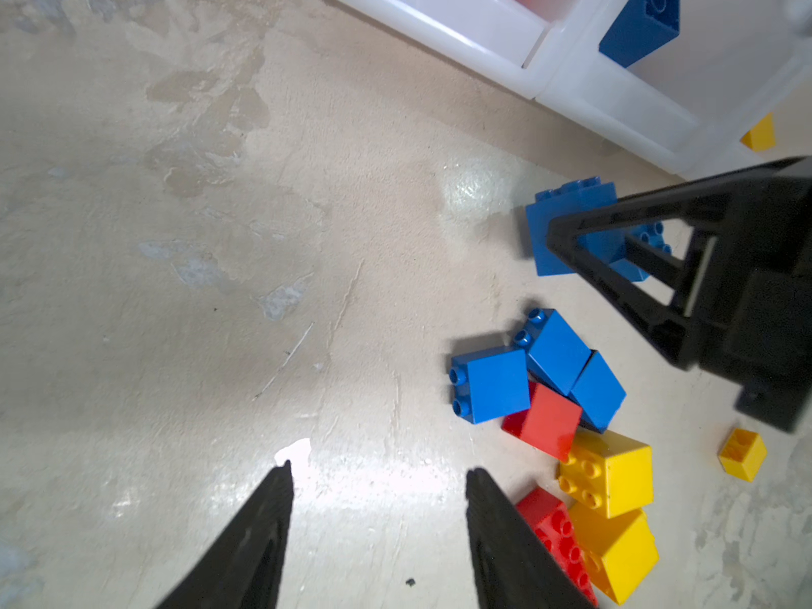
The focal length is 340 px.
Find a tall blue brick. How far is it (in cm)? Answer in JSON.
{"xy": [487, 375], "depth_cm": 18.1}
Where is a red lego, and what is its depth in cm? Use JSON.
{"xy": [545, 426], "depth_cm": 19.5}
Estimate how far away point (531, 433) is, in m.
0.192
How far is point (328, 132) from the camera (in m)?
0.170
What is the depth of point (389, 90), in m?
0.182
